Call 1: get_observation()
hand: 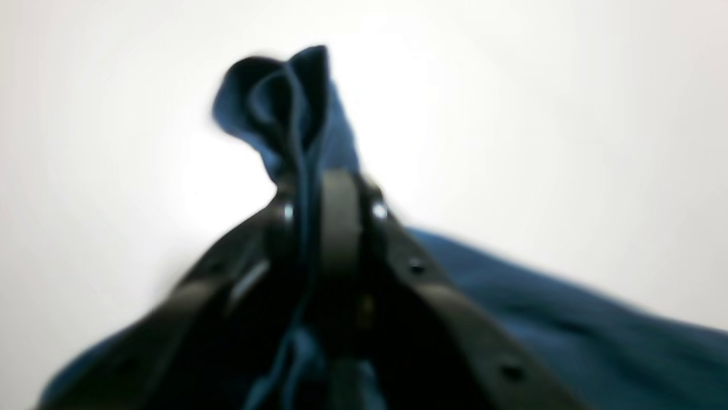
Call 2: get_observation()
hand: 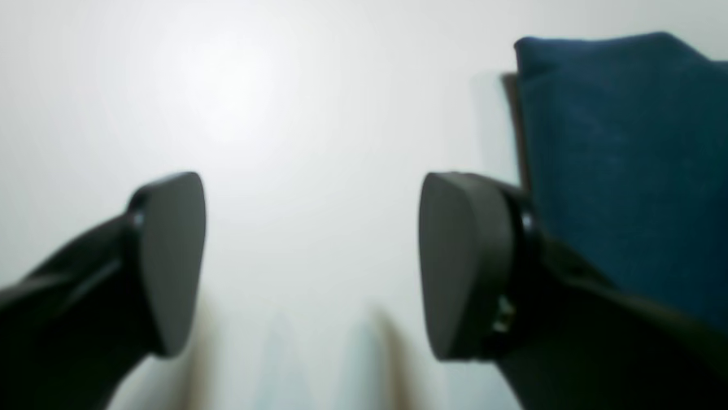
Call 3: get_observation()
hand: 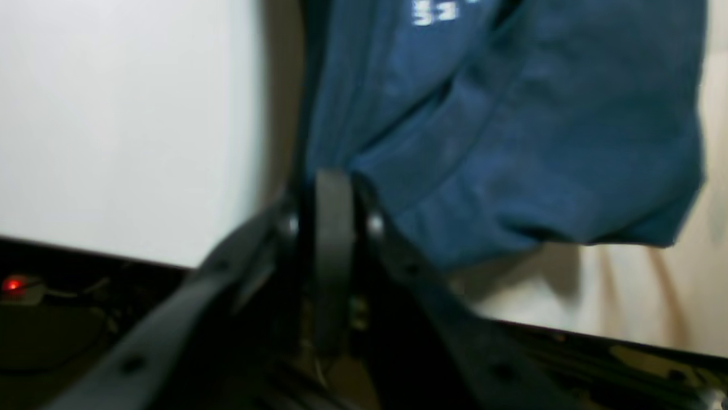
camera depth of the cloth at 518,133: 17.5 cm
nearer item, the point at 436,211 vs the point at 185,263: The point at 185,263
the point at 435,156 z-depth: 15.3 cm
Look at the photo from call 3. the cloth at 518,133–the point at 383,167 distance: 6.5 cm
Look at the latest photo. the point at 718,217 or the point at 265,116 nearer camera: The point at 265,116
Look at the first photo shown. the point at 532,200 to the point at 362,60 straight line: 15.2 cm
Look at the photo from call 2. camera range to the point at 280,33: 17.5 cm
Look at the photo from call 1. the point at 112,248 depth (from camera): 21.9 cm
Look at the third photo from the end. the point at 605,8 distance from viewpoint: 43.7 cm
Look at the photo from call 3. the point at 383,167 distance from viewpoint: 14.0 cm
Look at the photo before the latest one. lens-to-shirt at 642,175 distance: 17.0 cm
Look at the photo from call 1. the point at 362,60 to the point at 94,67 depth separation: 5.6 cm
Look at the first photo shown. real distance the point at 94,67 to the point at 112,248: 12.9 cm
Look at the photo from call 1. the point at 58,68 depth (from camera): 26.4 cm
